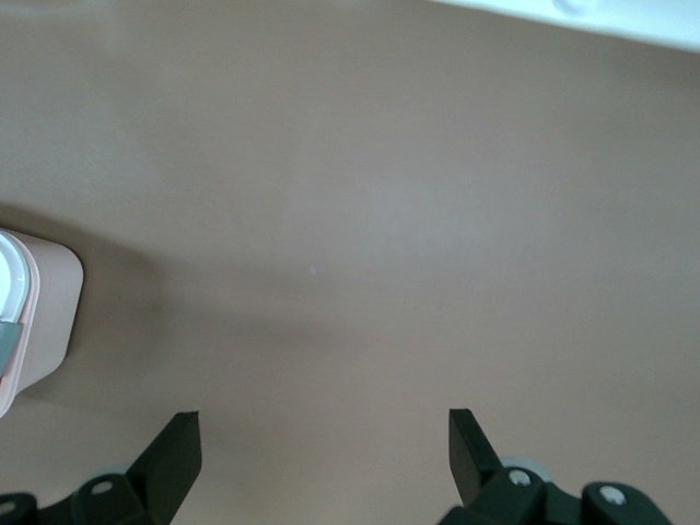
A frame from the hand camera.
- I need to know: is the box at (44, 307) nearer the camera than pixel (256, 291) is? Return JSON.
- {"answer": true}
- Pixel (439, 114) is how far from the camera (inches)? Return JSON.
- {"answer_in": 23.7}
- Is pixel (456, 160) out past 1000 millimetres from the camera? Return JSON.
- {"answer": false}
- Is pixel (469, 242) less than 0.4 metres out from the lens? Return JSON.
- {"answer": false}
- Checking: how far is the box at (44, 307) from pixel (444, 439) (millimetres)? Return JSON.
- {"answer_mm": 564}
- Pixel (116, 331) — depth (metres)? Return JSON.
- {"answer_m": 0.616}
